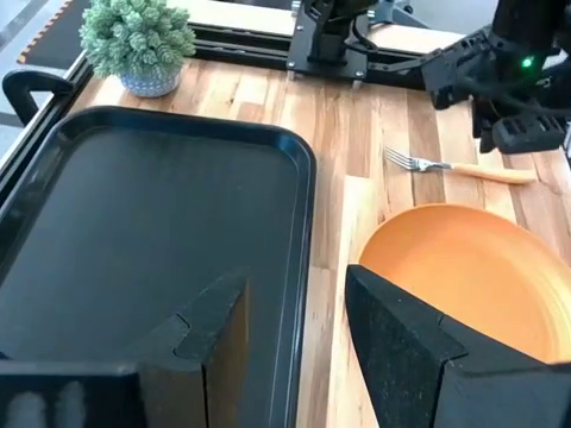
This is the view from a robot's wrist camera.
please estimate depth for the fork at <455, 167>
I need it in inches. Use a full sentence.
Looking through the camera, the fork at <455, 167> is about 21.7 in away.
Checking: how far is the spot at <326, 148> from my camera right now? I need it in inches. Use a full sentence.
The spot at <326, 148> sits 22.0 in from the camera.
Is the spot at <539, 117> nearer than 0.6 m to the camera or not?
Yes
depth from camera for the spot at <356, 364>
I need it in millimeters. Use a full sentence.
The estimated depth of the spot at <356, 364> from the camera is 390 mm.
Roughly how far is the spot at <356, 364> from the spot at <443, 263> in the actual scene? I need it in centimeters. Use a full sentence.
The Euclidean distance from the spot at <356, 364> to the spot at <443, 263> measures 16.6 cm.
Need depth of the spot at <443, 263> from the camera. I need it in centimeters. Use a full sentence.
The spot at <443, 263> lies at roughly 46.5 cm from the camera.
